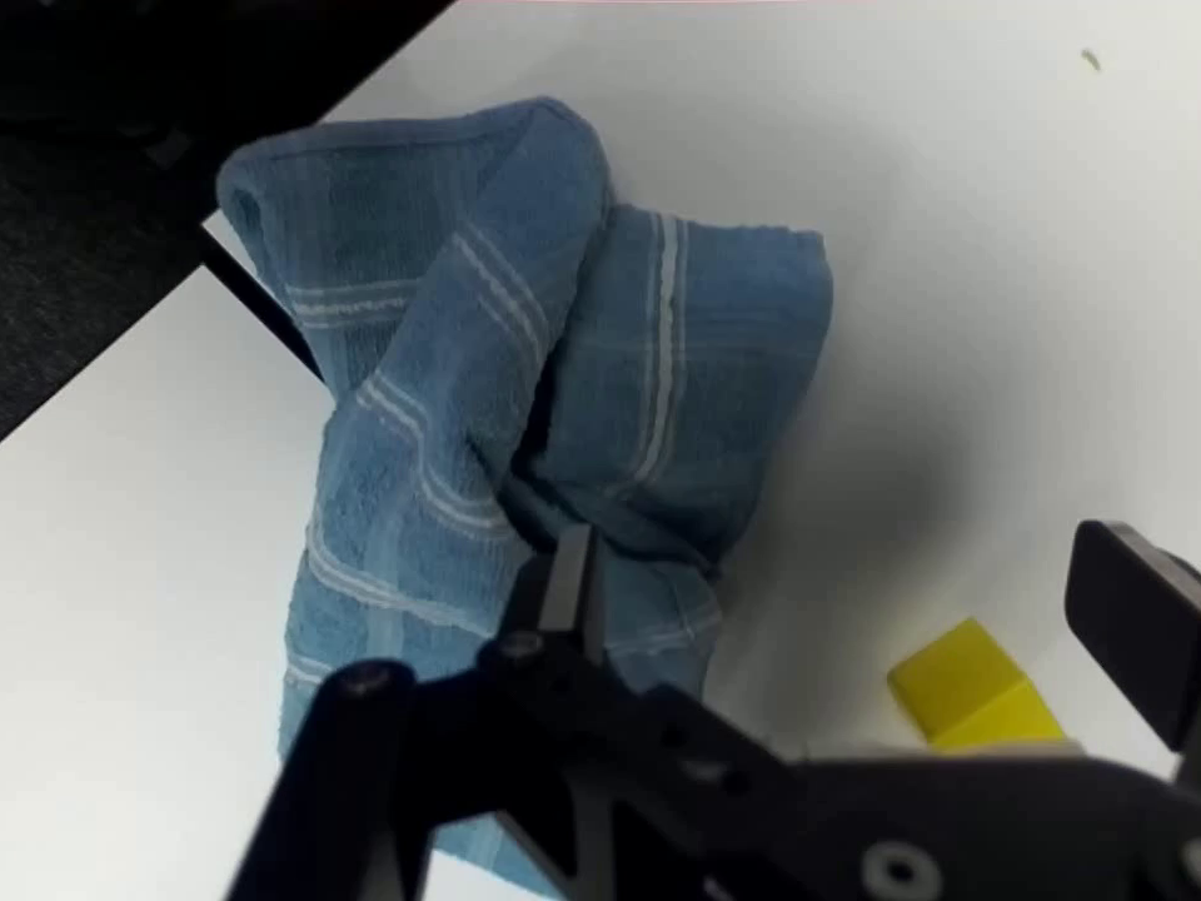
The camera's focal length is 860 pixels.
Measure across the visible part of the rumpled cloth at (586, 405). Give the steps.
True span ≈ 16.5 cm
Opposite edges: (323, 436), (812, 380)
Span in the image = √((812 - 323)² + (436 - 380)²) = 492 px
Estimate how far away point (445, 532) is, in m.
0.253
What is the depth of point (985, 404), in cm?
36.1
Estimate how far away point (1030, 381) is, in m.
0.361
